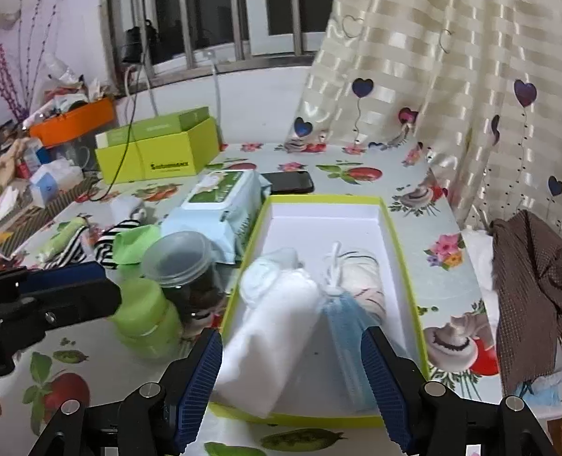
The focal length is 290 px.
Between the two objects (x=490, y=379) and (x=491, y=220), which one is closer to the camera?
(x=490, y=379)

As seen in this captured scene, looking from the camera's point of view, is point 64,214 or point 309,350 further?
point 64,214

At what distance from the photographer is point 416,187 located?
1.385ft

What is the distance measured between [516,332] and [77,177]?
41.14 inches

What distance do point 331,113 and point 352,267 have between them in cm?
45.0

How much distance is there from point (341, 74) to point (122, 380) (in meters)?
0.622

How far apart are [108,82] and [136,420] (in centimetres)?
93.2

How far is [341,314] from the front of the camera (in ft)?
0.589

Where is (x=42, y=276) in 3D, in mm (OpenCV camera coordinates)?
(-144, 24, 127)

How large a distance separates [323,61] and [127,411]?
25.28 inches

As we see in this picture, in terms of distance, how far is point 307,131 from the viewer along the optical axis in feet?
2.062

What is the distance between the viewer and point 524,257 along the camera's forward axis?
0.422 meters

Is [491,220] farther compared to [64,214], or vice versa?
[491,220]

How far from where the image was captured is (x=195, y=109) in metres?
0.575

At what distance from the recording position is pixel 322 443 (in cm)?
15.5

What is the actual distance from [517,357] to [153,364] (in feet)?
1.869

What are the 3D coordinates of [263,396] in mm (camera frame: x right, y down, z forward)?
(-11, 101, 152)

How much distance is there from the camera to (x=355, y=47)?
0.491 meters

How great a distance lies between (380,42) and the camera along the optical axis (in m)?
0.436

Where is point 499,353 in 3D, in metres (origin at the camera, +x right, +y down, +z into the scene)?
(0.391, 0.213, 0.369)

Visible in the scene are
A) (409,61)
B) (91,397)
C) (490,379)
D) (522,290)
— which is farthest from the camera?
(409,61)

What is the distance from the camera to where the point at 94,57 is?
0.646 m

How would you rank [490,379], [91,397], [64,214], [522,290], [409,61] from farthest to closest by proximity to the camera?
[64,214] → [409,61] → [522,290] → [91,397] → [490,379]
